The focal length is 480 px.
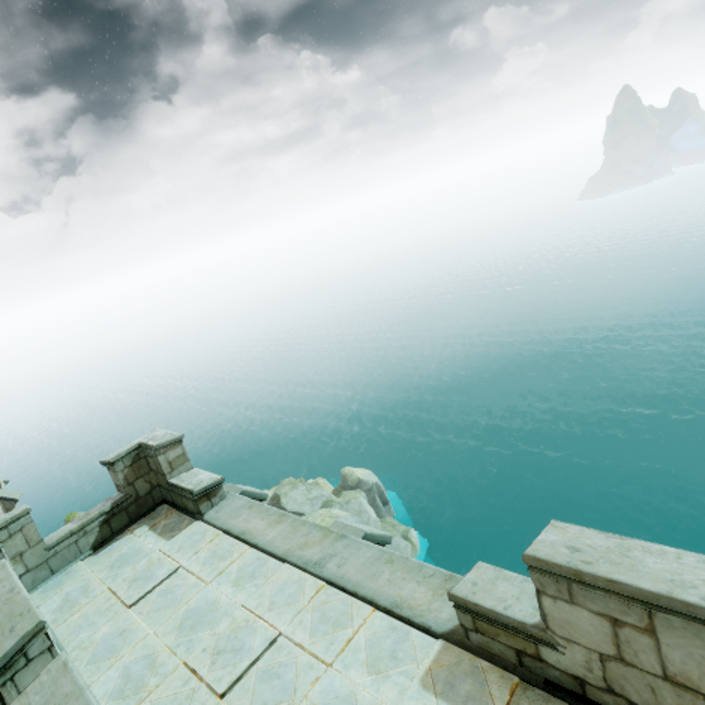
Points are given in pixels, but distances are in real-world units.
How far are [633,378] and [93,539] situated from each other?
7025cm

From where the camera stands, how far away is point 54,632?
23.5 feet

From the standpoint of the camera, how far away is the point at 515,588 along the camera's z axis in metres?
5.06

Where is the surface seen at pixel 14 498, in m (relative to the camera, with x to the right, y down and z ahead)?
(-18.16, 7.85, 24.93)

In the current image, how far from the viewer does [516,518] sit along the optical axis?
1881 inches

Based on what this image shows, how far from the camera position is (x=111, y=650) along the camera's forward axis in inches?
255

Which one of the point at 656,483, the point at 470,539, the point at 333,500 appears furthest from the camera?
the point at 656,483

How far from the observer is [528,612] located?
15.5 ft

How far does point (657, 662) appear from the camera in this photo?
3.84 m

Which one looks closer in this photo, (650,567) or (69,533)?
(650,567)

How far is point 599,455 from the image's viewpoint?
2073 inches

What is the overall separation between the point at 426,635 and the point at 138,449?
22.0 feet

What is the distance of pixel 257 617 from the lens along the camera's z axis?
637 cm

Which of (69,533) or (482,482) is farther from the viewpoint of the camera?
(482,482)

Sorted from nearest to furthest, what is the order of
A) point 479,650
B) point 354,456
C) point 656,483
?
point 479,650
point 656,483
point 354,456

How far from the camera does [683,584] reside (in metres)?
3.68

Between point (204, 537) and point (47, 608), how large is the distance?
8.68ft

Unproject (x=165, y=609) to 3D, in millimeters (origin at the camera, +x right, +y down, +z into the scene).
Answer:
(-2710, 3687, 6984)

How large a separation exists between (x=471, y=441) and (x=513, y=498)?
33.6 feet

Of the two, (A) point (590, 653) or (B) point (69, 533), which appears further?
(B) point (69, 533)

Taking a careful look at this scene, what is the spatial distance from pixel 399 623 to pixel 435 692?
35.9 inches

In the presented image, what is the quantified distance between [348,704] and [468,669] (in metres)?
1.22

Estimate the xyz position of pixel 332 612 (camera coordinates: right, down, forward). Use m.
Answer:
(-0.28, 3.17, 6.11)
